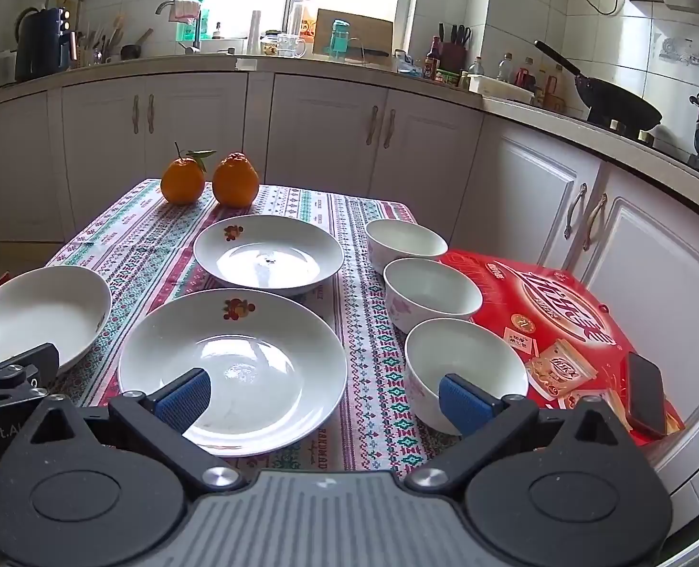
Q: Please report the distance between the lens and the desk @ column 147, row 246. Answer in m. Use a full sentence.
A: From where the picture was taken, the desk @ column 147, row 246 is about 0.426 m away.
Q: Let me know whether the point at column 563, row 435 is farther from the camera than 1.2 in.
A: yes
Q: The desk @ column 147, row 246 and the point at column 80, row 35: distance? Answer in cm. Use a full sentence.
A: A string stretched from the desk @ column 147, row 246 to the point at column 80, row 35 would measure 164.7 cm.
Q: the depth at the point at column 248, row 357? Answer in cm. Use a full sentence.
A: The point at column 248, row 357 appears at a camera distance of 30.0 cm.
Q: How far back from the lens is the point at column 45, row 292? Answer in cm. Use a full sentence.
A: Relative to the camera, the point at column 45, row 292 sits at a depth of 28.8 cm.
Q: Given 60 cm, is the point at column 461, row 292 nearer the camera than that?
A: yes
